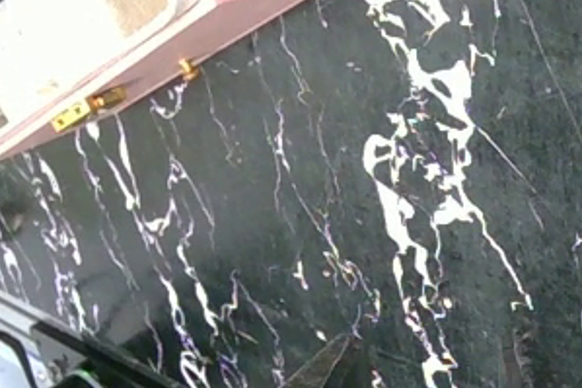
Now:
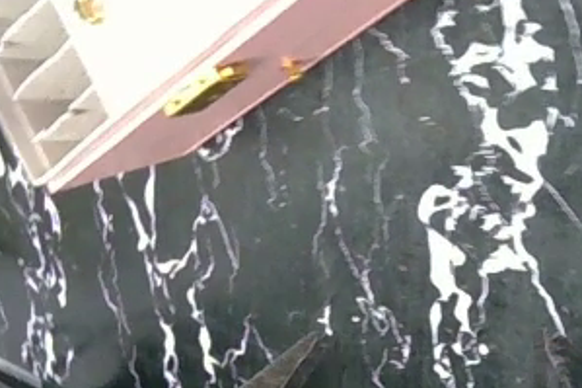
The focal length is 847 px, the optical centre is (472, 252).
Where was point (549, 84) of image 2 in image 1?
[465, 19]
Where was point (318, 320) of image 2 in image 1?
[293, 275]
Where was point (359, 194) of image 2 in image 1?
[305, 146]
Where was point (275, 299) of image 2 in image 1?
[252, 255]
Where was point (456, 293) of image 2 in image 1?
[412, 246]
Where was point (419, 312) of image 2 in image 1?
[382, 266]
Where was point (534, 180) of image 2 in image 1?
[466, 125]
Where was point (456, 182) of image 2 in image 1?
[393, 130]
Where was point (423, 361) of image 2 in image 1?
[394, 315]
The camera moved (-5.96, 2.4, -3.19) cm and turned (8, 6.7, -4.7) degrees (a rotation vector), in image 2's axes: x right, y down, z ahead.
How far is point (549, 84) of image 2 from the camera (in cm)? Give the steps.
Same point in image 1: (465, 19)
Lens distortion: small
With the camera's turn undone = (465, 19) rotated by (-8, -6.7, 4.7) degrees = (381, 137)
Parallax in x = 381 - 549 = -168 px
Pixels from centre = 381 - 472 = -91 px
Depth = (focal length * move right - pixels from centre * move ahead) / parallax = (847 * (-5.96) - (-91) * (-3.19)) / (-168) = (-5048.12 - 290.29) / (-168) = -5338.41 / (-168) = 31.8 cm
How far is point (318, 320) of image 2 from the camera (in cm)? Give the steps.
Same point in image 1: (293, 275)
Lens distortion: small
With the camera's turn undone = (293, 275) rotated by (-8, -6.7, 4.7) degrees = (177, 378)
Parallax in x = 177 - 318 = -141 px
Pixels from centre = 177 - 472 = -295 px
Depth = (focal length * move right - pixels from centre * move ahead) / parallax = (847 * (-5.96) - (-295) * (-3.19)) / (-141) = (-5048.12 - 941.05) / (-141) = -5989.17 / (-141) = 42.5 cm
